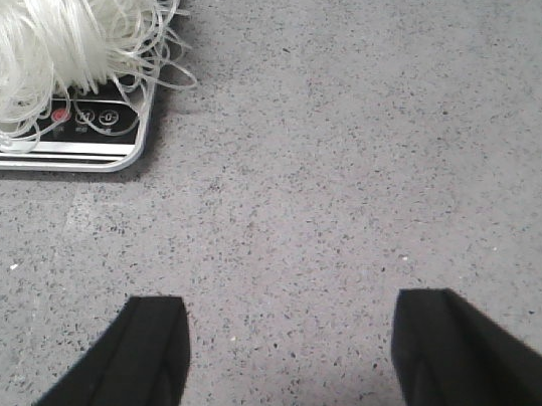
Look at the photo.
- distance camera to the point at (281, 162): 32.2 centimetres
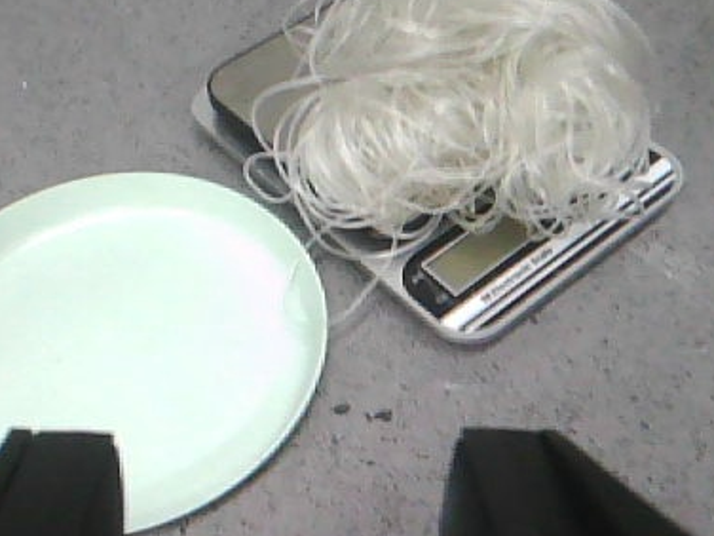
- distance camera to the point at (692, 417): 37.8 centimetres
